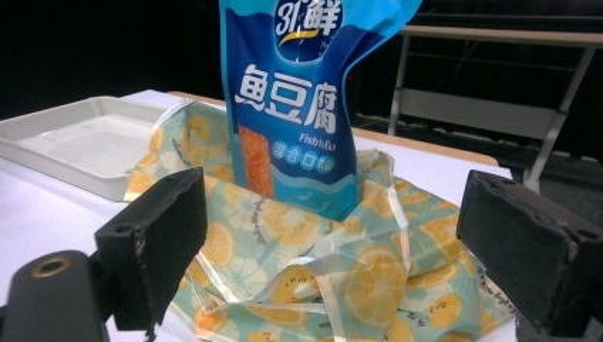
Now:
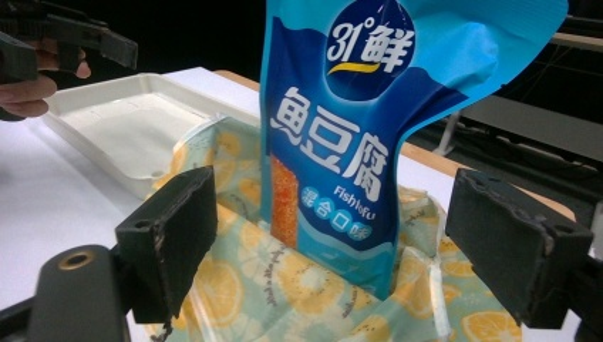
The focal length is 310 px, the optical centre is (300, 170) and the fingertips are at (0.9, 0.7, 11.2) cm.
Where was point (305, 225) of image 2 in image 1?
[279, 176]
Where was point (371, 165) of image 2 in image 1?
[325, 105]
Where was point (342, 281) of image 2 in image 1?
[318, 216]
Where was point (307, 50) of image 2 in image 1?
[259, 30]
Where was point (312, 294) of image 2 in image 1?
[295, 229]
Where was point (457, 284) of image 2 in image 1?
[412, 209]
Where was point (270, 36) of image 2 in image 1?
[225, 25]
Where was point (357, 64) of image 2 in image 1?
[301, 32]
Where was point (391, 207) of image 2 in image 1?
[346, 136]
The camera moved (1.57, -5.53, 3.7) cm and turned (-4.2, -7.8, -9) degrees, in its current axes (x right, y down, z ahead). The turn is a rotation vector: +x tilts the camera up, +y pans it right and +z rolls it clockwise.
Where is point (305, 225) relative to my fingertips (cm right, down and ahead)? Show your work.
Match in image 1: (279, 176)
Lens distortion: small
Corrected for the turn = (279, 176) rotated by (4.2, 7.8, 9) degrees = (322, 153)
Disparity in y = 153 - 225 = -72 px
Pixels from centre = 153 - 170 = -17 px
Depth = (focal length * move down - pixels from centre * move ahead) / disparity = (310 * (-5.53) - (-17) * 3.7) / (-72) = (-1714.3 - (-62.9)) / (-72) = -1651.4 / (-72) = 22.9 cm
Right of the camera = (x - centre x) * depth / focal length = (305 - 300) * 22.9 / 310 = 0.4 cm
Down from the camera = (y - centre y) * depth / focal length = (225 - 170) * 22.9 / 310 = 4.1 cm
Offset = (right, down, depth) - fingertips = (0.4, 4.1, 22.9) - (0.9, 0.7, 11.2) = (-0.5, 3.4, 11.7) cm
If I closed now, would that point be between the fingertips? no
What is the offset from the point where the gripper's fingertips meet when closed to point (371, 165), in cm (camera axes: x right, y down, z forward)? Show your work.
Match in image 1: (325, 105)
Lens distortion: small
Corrected for the turn = (325, 105) rotated by (4.2, 7.8, 9) degrees = (381, 87)
Disparity in y = 87 - 165 = -78 px
Pixels from centre = 87 - 170 = -83 px
Depth = (focal length * move down - pixels from centre * move ahead) / disparity = (310 * (-5.53) - (-83) * 3.7) / (-78) = (-1714.3 - (-307.1)) / (-78) = -1407.2 / (-78) = 18.0 cm
Right of the camera = (x - centre x) * depth / focal length = (371 - 300) * 18.0 / 310 = 4.1 cm
Down from the camera = (y - centre y) * depth / focal length = (165 - 170) * 18.0 / 310 = -0.3 cm
Offset = (right, down, depth) - fingertips = (4.1, -0.3, 18.0) - (0.9, 0.7, 11.2) = (3.2, -1.0, 6.8) cm
If I closed now, would that point be between the fingertips? no
